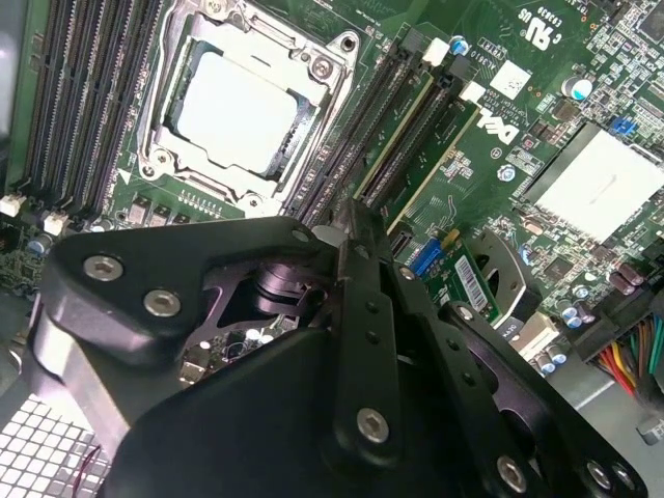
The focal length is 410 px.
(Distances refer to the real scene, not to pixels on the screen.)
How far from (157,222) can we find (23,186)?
0.206ft

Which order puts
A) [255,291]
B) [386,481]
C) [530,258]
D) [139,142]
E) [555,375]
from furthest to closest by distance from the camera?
[555,375] > [530,258] > [139,142] > [255,291] > [386,481]

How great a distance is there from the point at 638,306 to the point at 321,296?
186 millimetres

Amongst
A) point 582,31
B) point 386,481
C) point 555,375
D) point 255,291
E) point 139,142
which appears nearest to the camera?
point 386,481

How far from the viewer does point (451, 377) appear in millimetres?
85

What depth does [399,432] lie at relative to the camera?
0.217 ft

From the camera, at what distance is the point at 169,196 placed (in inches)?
8.04

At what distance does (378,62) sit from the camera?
169mm

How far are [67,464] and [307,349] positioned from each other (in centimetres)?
17.9

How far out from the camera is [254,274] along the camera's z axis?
112 millimetres

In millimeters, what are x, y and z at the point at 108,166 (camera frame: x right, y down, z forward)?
(-105, -38, 194)

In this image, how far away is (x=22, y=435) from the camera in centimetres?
19.1

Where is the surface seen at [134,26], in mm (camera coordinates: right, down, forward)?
(-79, -88, 163)

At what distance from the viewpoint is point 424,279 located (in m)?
0.207

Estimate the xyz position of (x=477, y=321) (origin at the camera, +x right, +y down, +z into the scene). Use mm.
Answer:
(45, 23, 124)

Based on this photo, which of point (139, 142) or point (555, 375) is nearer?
point (139, 142)

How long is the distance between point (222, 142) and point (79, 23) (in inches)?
2.79

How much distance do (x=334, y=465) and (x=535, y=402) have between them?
2.47 inches

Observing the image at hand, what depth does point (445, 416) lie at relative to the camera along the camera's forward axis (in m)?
0.079

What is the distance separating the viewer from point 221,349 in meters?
0.253

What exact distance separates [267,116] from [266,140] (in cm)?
1.1

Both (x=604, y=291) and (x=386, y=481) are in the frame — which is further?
(x=604, y=291)

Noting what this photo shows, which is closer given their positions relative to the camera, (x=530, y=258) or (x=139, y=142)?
(x=139, y=142)
